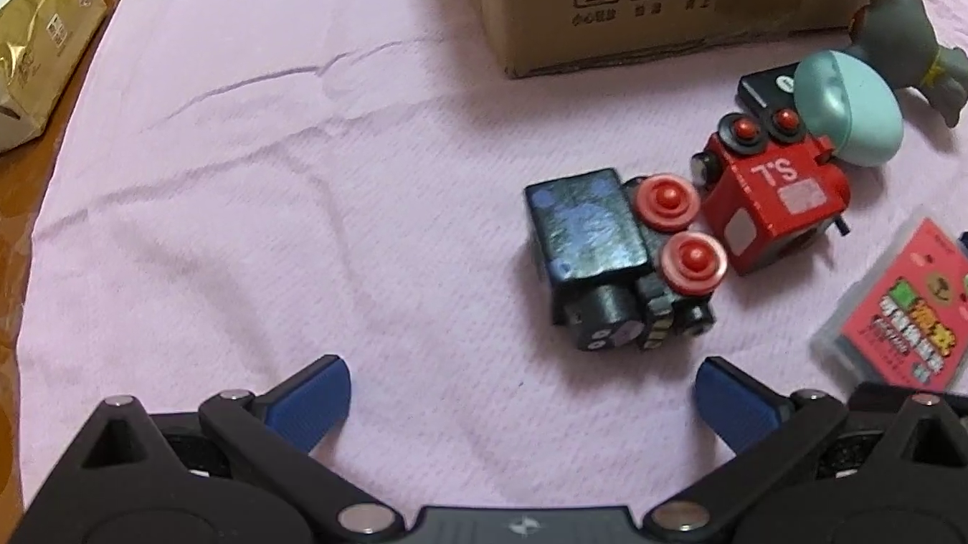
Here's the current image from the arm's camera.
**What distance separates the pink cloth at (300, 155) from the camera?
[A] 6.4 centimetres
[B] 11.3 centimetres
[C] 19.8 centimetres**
[C] 19.8 centimetres

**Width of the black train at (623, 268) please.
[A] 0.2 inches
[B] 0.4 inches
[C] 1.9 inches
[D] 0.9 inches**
[C] 1.9 inches

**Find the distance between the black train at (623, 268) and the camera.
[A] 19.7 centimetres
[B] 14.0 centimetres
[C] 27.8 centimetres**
[B] 14.0 centimetres

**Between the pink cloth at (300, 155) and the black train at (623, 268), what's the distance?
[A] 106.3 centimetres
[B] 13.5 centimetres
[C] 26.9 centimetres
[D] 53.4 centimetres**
[B] 13.5 centimetres

